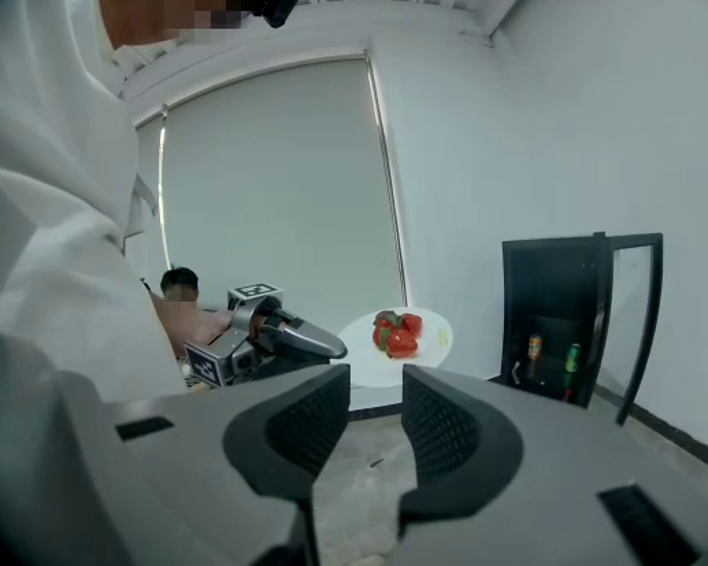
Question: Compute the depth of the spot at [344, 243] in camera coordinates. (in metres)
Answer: 1.205 m

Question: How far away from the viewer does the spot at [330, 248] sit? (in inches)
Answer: 47.7 in

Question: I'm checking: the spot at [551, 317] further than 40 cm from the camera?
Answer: Yep

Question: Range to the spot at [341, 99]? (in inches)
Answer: 41.6 in

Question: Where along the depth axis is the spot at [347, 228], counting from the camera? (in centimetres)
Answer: 119.0 cm

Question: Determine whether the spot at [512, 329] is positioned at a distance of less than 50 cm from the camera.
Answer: Nope

